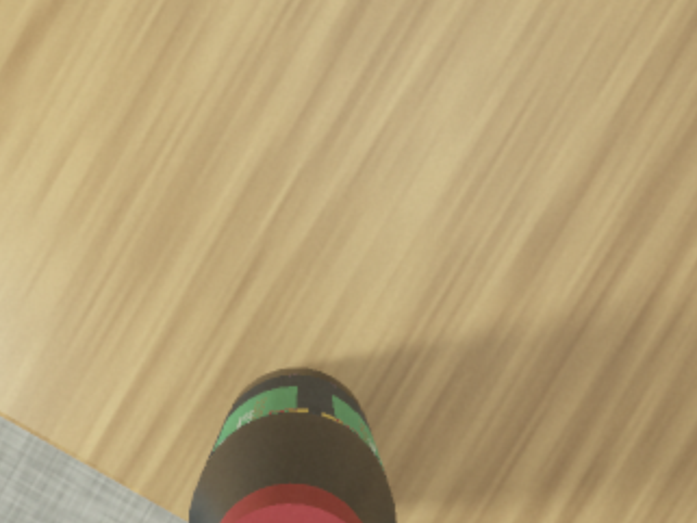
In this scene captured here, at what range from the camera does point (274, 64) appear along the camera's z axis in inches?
10.57

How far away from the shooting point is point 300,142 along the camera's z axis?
26.9 centimetres

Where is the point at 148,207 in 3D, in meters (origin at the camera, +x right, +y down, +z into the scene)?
(-0.058, -0.016, 0.268)

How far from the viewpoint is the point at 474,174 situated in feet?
0.89

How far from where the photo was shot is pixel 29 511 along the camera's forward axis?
87.0 cm

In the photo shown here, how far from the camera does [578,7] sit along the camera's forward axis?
27.2 cm

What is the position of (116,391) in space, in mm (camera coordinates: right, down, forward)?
(-68, 38, 269)

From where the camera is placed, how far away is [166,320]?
0.27m

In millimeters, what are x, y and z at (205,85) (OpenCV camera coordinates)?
(-41, -50, 268)

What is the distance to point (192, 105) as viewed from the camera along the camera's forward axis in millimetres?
268

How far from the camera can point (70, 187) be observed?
0.875ft

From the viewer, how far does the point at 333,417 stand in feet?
0.67
